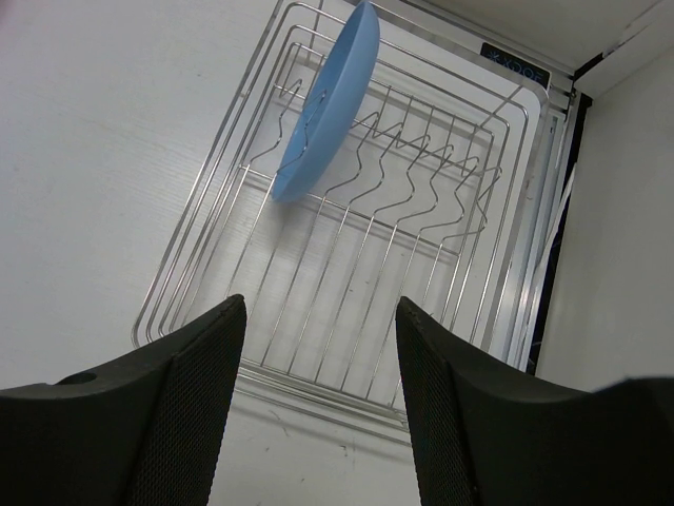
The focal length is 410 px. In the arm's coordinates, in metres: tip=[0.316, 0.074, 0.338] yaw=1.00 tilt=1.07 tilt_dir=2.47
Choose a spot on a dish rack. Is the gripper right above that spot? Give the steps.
Dish rack: at (413, 211)
Spot straight below the gripper: (277, 323)
Gap right in the image ≈ 0.162 m
Gap up in the image ≈ 0.140 m
Image right, in the arm's axes = (cos(yaw), sin(yaw)) = (cos(1.00), sin(1.00)) = (0.540, 0.841)
Image up, in the arm's axes = (-sin(yaw), cos(yaw)) = (-0.841, 0.540)
Move = gap right × image right + gap up × image up = 0.162 × (0.540, 0.841) + 0.140 × (-0.841, 0.540) = (-0.030, 0.212) m
Target = tip + move = (0.316, 0.074) + (-0.030, 0.212) = (0.286, 0.286) m
Length of the move = √((-0.030)² + 0.212²) = 0.214 m
Lined up (within 0.02 m)? 0.214 ≥ 0.02, so no
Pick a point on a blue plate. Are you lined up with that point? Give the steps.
Blue plate: at (333, 102)
Spot straight below the gripper: (277, 323)
Gap right in the image ≈ 0.025 m
Gap up in the image ≈ 0.157 m
Image right, in the arm's axes = (cos(yaw), sin(yaw)) = (cos(1.00), sin(1.00)) = (0.540, 0.841)
Image up, in the arm's axes = (-sin(yaw), cos(yaw)) = (-0.841, 0.540)
Move = gap right × image right + gap up × image up = 0.025 × (0.540, 0.841) + 0.157 × (-0.841, 0.540) = (-0.119, 0.106) m
Target = tip + move = (0.316, 0.074) + (-0.119, 0.106) = (0.197, 0.180) m
Length of the move = √((-0.119)² + 0.106²) = 0.159 m
Lined up (within 0.02 m)? 0.159 ≥ 0.02, so no
